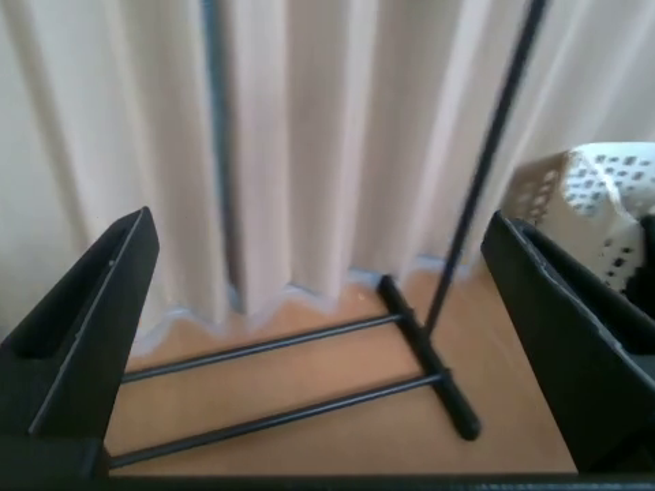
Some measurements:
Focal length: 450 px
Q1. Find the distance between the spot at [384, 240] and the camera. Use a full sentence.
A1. The depth of the spot at [384, 240] is 104.7 cm.

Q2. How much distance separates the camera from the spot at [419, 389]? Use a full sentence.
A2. The distance from the camera to the spot at [419, 389] comes out to 91.7 cm.

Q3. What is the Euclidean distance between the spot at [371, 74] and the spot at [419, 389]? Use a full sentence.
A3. The estimated distance from the spot at [419, 389] to the spot at [371, 74] is 61.5 cm.

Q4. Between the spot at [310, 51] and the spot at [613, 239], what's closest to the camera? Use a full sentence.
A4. Out of the spot at [310, 51] and the spot at [613, 239], closest to the camera is the spot at [310, 51].

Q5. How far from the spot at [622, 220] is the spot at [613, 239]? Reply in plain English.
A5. Straight-line distance, the spot at [613, 239] to the spot at [622, 220]: 4.7 cm.

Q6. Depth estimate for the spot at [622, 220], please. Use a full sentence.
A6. The estimated depth of the spot at [622, 220] from the camera is 83.2 cm.

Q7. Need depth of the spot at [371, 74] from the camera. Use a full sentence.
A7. The estimated depth of the spot at [371, 74] from the camera is 80.1 cm.

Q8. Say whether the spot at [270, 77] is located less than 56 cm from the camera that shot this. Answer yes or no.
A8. no

